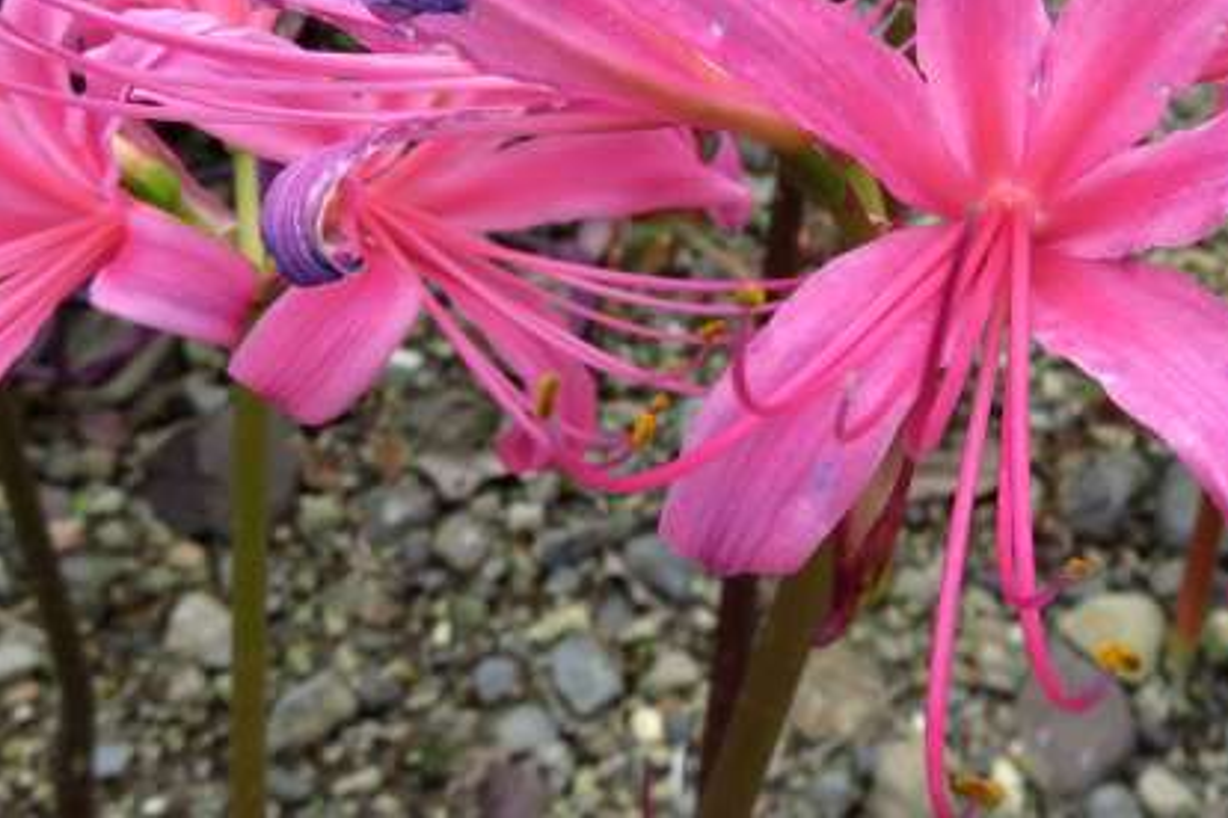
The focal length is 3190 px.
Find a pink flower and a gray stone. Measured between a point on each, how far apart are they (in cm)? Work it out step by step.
Pink flower: pixel (1051, 173), depth ≈ 31.3 cm
Gray stone: pixel (1075, 736), depth ≈ 57.1 cm
Offset across the image ≈ 10.5 cm
Depth offset = 57.1 - 31.3 = 25.8 cm
Distance = √(offset across the image² + depth offset²) = √(10.5² + 25.8²) = 27.9 cm
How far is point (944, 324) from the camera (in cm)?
30.5
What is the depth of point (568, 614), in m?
0.596
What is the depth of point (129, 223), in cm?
35.1
